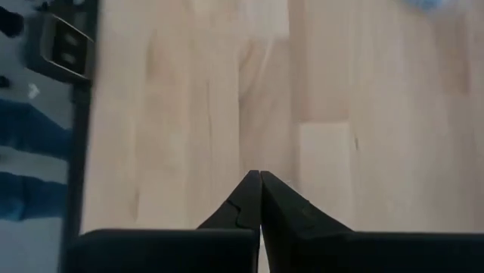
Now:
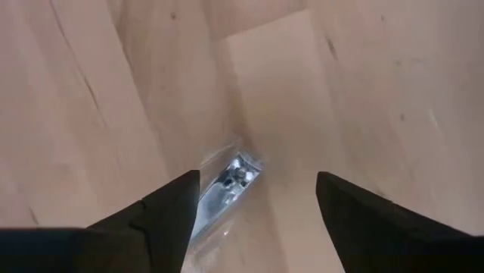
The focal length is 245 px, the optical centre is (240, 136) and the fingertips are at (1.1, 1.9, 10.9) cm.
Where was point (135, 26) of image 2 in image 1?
[250, 104]
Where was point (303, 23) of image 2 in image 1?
[344, 129]
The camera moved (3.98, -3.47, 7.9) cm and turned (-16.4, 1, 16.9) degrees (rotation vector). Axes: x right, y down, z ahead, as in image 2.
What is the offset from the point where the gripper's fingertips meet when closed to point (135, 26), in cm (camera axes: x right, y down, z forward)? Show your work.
Same point in image 1: (250, 104)
Lens distortion: small
Without the rotation = (250, 104) rotated by (16.4, -1, -16.9) degrees = (225, 28)
Shift in x = 225 - 135 = 90 px
Pixels from centre = 225 - 240 = -15 px
Depth = (focal length * move right - pixels from centre * move ahead) / shift = (245 * 3.98 - (-15) * 7.9) / 90 = (975.1 - (-118.5)) / 90 = 1093.6 / 90 = 12.2 cm
Right of the camera = (x - centre x) * depth / focal length = (135 - 240) * 12.2 / 245 = -5.2 cm
Down from the camera = (y - centre y) * depth / focal length = (26 - 136) * 12.2 / 245 = -5.5 cm
Offset = (right, down, depth) - fingertips = (-5.2, -5.5, 12.2) - (1.1, 1.9, 10.9) = (-6.3, -7.4, 1.3) cm
Would closing now pinch that exact spot? no
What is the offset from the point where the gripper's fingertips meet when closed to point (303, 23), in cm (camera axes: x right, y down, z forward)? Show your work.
Same point in image 1: (344, 129)
Lens distortion: small
Without the rotation = (344, 129) rotated by (16.4, -1, -16.9) degrees = (328, 25)
Shift in x = 328 - 303 = 25 px
Pixels from centre = 328 - 240 = 88 px
Depth = (focal length * move right - pixels from centre * move ahead) / shift = (245 * 3.98 - 88 * 7.9) / 25 = (975.1 - 695.2) / 25 = 279.9 / 25 = 11.2 cm
Right of the camera = (x - centre x) * depth / focal length = (303 - 240) * 11.2 / 245 = 2.9 cm
Down from the camera = (y - centre y) * depth / focal length = (23 - 136) * 11.2 / 245 = -5.2 cm
Offset = (right, down, depth) - fingertips = (2.9, -5.2, 11.2) - (1.1, 1.9, 10.9) = (1.8, -7.1, 0.3) cm
Would closing now pinch that exact spot? no
